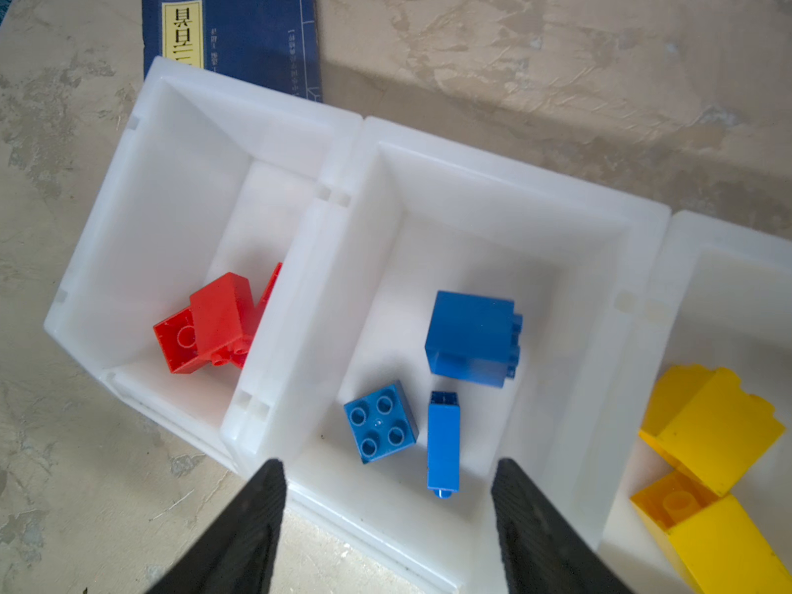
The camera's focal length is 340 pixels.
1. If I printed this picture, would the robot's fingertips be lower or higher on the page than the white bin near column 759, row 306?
Lower
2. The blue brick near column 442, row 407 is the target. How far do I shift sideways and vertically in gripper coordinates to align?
Right: 0.029 m, down: 0.038 m
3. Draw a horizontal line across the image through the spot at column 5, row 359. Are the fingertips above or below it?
Below
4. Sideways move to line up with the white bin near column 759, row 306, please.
Right: 0.151 m
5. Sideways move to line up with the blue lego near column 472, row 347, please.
Right: 0.042 m
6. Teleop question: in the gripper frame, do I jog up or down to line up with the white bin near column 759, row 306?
Up
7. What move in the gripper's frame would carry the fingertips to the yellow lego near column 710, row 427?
Right: 0.139 m, down: 0.026 m, forward: 0.040 m
